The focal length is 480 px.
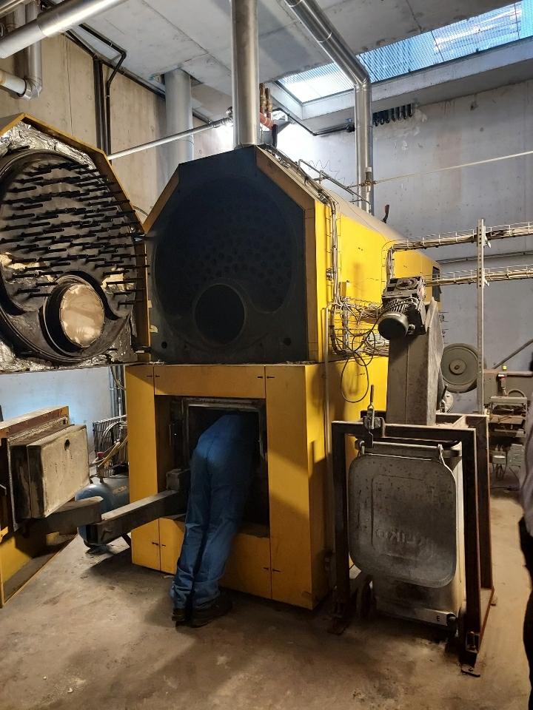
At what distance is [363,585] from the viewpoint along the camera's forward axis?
2562 millimetres

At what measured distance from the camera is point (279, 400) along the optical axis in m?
2.51

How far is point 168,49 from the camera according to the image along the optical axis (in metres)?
4.86

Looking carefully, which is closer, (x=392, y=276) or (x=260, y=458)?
(x=260, y=458)

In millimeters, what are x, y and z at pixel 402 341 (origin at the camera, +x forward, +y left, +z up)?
(2475, -707, 71)

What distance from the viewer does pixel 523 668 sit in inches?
81.4

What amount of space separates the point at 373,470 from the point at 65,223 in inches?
65.1

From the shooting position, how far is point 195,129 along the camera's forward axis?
4867 mm

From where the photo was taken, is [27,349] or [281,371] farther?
[281,371]

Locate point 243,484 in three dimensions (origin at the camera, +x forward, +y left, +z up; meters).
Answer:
(2.61, 0.13, -0.71)

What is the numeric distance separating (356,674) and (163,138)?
15.4 feet

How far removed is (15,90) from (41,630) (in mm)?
3787

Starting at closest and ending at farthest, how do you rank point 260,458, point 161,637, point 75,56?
point 161,637 → point 260,458 → point 75,56

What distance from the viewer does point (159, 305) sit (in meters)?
3.06

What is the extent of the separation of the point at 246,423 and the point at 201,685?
49.6 inches

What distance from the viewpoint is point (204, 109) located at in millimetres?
6277

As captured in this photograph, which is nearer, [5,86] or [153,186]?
[5,86]

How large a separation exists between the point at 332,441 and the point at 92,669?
1.49 metres

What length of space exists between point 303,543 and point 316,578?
0.21 meters

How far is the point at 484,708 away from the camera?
186 cm

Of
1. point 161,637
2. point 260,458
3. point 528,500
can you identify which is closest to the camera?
point 528,500

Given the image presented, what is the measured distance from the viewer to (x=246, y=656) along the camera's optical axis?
2184mm

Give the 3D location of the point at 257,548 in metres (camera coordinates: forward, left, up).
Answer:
(2.62, 0.05, -1.07)
